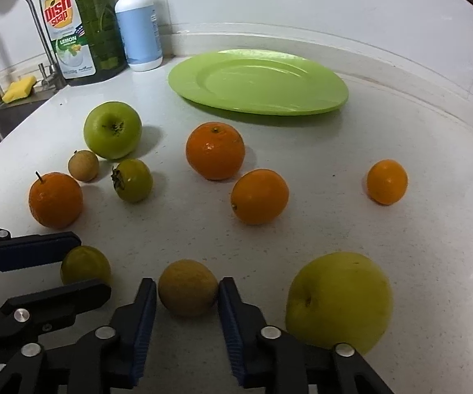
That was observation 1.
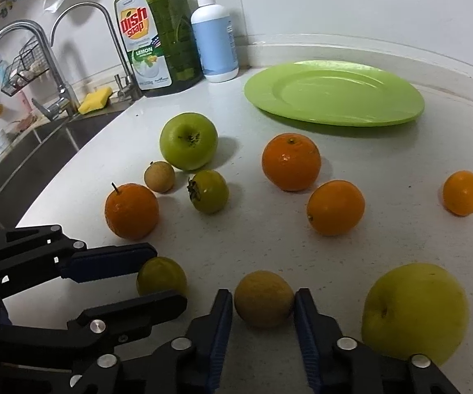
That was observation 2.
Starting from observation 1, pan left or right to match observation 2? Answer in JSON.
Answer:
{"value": "left"}
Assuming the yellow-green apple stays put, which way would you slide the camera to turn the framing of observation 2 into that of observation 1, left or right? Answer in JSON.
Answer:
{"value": "right"}
